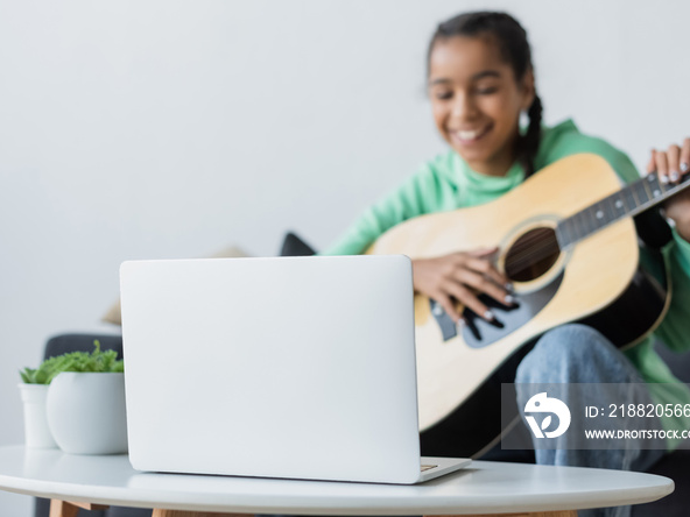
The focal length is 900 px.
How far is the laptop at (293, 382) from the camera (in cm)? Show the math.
Edge pixels: (130, 465), (469, 460)
True span ~ 29.1 cm
Apparent span = sqrt((469 - 130)**2 + (465 - 460)**2) = 339 px
Depth = focal length * true span / apparent span = 900 * 29.1 / 339 = 77.3 cm
